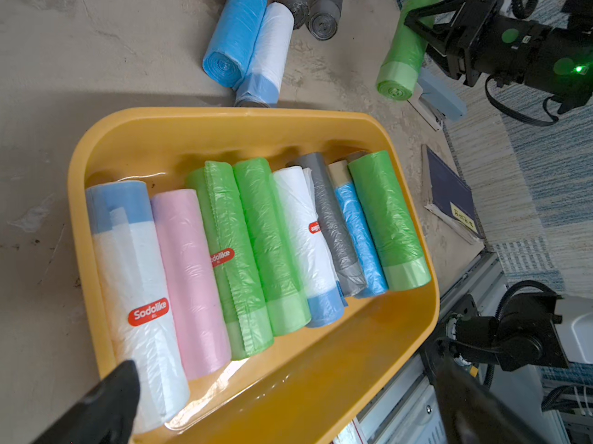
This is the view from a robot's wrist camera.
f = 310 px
Relative to the white roll at (262, 81), is the green roll at (379, 188) on the left or the right in the image?
Answer:
right
Assess: is the green roll at (379, 188) narrow enough for a finger spread of 0.02 m? Write 1 for yes and 0 for no.
Answer:
0
In the displayed image, does the white roll at (262, 81) lie down or up relative to the grey plastic roll at (333, 226)?
Answer:
up
Tell me the move, in the camera's own directions (left/right, up/down, forward/back), that brings the grey plastic roll at (333, 226) to where the green roll at (379, 188) is. Answer in m.
Answer:
right 0.054 m, up 0.038 m, forward 0.018 m
